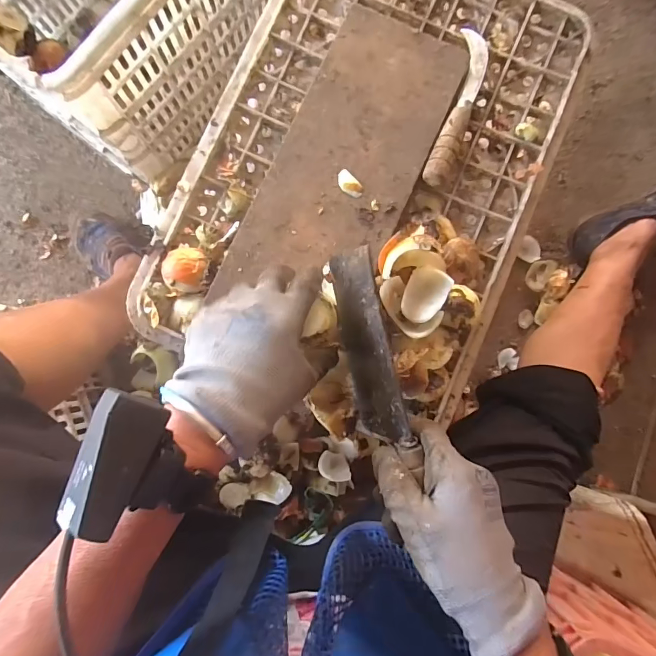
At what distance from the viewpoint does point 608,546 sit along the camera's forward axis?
62.6 centimetres

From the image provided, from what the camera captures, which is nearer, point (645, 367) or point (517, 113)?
point (517, 113)

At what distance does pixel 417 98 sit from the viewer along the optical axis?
1.319 feet

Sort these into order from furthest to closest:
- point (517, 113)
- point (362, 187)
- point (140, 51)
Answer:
1. point (140, 51)
2. point (517, 113)
3. point (362, 187)

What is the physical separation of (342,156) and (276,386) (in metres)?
0.242

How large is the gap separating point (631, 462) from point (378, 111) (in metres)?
0.700

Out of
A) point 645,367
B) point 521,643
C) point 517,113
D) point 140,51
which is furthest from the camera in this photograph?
point 645,367

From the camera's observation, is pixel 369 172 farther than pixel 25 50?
No

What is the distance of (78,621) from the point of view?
0.669 ft

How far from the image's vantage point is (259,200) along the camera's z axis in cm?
39.0

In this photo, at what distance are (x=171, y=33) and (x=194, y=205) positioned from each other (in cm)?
25.6

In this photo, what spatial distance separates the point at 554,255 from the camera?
0.696m

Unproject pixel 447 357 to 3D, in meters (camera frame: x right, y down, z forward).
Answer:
(0.115, 0.029, 0.381)

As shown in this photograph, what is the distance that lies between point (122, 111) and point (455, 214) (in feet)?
1.413

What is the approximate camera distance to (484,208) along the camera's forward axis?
40.6 centimetres

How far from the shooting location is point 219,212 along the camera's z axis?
1.305ft

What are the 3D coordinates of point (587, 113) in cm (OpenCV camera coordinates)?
(47.3, -39.2, 72.4)

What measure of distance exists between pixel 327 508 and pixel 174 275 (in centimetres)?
40.8

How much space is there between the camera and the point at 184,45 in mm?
508

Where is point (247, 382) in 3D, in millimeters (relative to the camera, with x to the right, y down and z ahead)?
(-54, 37, 266)

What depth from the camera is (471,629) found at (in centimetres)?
23.3

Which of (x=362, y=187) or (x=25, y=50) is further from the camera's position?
(x=25, y=50)

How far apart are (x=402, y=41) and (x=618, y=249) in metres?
0.459
